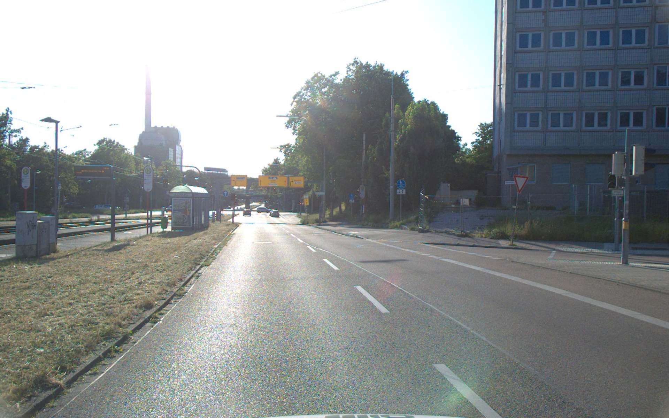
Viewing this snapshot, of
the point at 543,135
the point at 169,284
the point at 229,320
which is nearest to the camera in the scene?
the point at 229,320

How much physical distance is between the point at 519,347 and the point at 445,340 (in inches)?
31.6

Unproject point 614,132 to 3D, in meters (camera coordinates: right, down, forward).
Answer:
(19.17, -4.85, 39.30)

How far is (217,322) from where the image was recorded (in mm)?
7583

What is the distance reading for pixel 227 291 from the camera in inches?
417

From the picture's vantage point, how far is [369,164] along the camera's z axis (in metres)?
52.1

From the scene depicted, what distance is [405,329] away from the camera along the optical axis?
23.5 ft

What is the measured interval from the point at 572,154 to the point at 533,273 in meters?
30.4

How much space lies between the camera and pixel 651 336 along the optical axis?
6578 mm

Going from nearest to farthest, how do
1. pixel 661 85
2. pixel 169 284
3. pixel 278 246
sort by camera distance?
pixel 169 284, pixel 278 246, pixel 661 85

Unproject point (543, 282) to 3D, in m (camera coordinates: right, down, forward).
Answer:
(4.04, 1.45, 11.18)

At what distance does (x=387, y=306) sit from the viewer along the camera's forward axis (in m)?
8.90

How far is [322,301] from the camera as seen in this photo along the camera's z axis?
9.27 m

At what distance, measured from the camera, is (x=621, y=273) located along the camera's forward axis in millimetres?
12017

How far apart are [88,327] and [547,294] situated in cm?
717

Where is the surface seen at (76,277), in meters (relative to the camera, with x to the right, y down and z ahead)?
(-5.78, 1.50, 12.33)

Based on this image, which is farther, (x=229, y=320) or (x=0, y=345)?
(x=229, y=320)

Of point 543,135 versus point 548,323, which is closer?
point 548,323

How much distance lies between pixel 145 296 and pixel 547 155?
36.4 m

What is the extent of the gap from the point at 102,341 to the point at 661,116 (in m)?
48.3

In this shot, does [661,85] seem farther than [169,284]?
Yes

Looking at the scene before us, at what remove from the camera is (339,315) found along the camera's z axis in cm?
807

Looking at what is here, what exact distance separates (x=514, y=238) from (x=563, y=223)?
3200 mm
